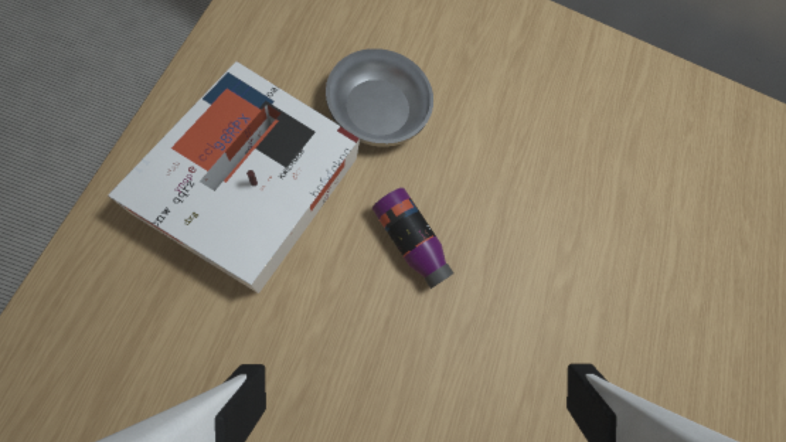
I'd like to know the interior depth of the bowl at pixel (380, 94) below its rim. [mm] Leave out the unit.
28
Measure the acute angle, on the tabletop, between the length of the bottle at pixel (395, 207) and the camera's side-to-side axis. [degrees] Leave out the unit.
57
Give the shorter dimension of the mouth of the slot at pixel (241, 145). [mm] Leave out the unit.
18
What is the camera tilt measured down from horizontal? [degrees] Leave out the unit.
72
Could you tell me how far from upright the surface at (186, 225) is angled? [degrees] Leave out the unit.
90
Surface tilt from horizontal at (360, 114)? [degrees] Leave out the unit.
0
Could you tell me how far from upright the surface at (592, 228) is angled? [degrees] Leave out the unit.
90
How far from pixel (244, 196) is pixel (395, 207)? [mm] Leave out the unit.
149
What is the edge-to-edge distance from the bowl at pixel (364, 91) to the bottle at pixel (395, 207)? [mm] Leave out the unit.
52
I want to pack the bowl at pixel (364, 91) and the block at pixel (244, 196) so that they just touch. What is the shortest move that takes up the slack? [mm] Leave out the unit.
8
